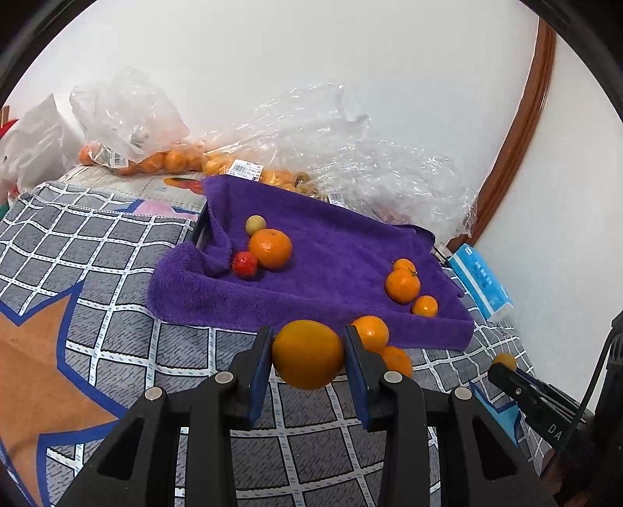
<question>If something moved straight from the lens to each object at the same pace, which trip, to the large orange near (x=308, y=355) or the red fruit near (x=244, y=265), would be quicker?</question>
<answer>the large orange</answer>
<question>Rebuilding this photo as paper cutout layers, should the small pale fruit near (x=255, y=224) be placed in front of the large orange near (x=308, y=355)?</question>
<answer>no</answer>
